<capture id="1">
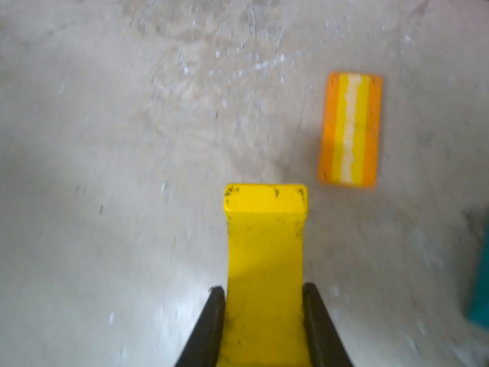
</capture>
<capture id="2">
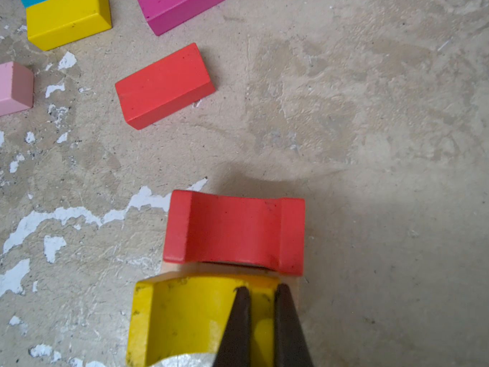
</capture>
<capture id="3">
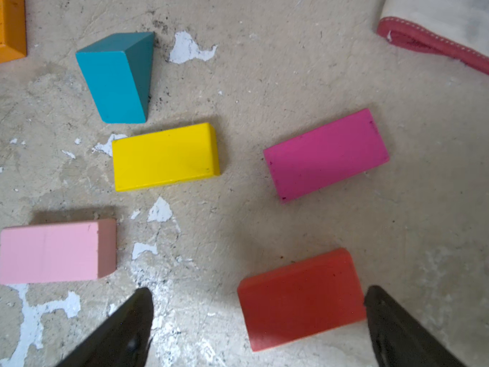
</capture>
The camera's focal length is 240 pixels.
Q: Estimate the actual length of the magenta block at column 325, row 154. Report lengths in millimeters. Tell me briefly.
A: 60 mm.
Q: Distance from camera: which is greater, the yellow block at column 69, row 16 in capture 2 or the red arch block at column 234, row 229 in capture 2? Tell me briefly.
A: Looks like the yellow block.
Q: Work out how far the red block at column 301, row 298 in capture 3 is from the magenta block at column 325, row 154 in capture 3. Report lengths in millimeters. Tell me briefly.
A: Somewhere around 69 mm.
